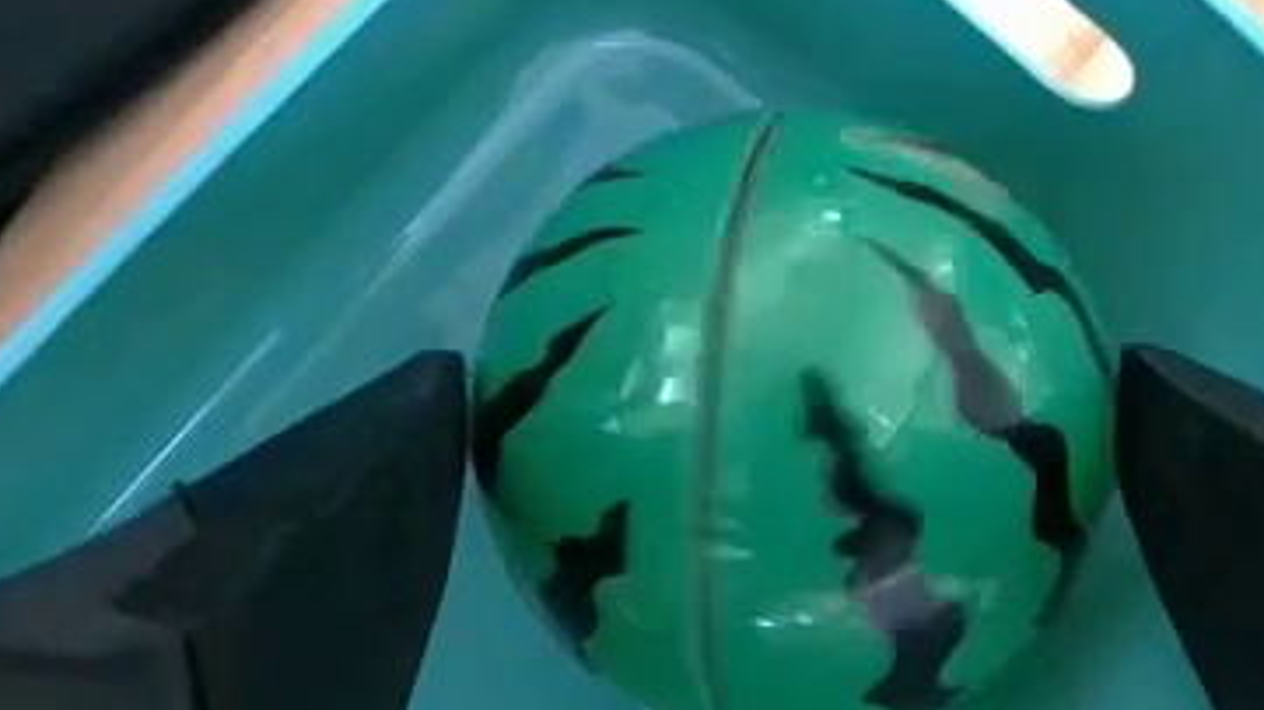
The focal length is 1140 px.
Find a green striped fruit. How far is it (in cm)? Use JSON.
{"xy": [789, 417], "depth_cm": 9.0}
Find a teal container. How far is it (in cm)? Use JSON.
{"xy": [1199, 145], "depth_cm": 12.1}
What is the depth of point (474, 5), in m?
0.143
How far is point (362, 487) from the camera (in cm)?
7.8
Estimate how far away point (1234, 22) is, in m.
0.110
